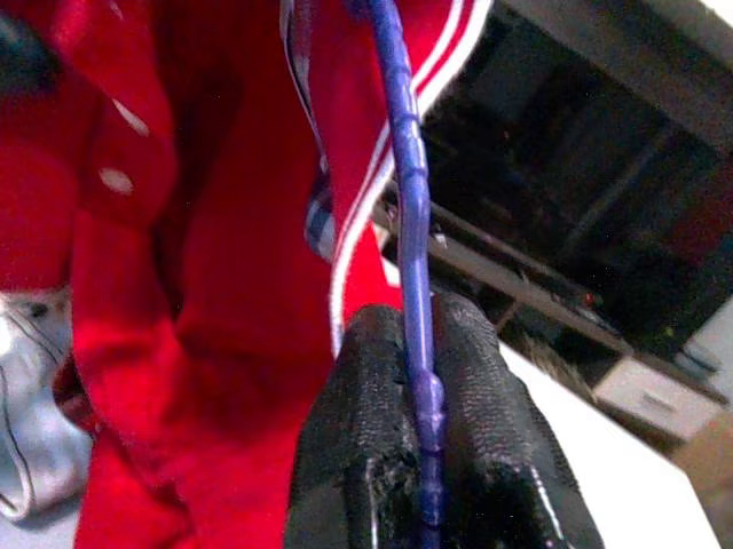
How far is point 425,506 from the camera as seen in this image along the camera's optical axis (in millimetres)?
61

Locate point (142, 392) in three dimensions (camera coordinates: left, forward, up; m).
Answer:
(0.095, 0.193, -0.052)

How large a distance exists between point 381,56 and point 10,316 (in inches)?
10.34

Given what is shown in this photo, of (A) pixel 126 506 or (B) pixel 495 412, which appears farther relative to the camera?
(A) pixel 126 506

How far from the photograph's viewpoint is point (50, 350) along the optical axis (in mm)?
242

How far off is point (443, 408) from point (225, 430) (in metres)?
0.164

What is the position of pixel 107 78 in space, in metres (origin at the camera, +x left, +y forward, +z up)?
(0.085, 0.149, 0.062)

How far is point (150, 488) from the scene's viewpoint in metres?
0.195

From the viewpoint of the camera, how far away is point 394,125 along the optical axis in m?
0.077

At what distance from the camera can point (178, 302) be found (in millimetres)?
221

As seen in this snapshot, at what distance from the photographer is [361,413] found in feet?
0.198

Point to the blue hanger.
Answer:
[407, 196]

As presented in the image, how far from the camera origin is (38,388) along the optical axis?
22.8cm

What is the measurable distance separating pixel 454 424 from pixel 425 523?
0.52 inches

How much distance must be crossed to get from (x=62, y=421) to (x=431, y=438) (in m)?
0.228

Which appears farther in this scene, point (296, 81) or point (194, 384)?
point (194, 384)

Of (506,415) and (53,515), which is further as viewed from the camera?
(53,515)

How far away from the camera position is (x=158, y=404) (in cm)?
19.5
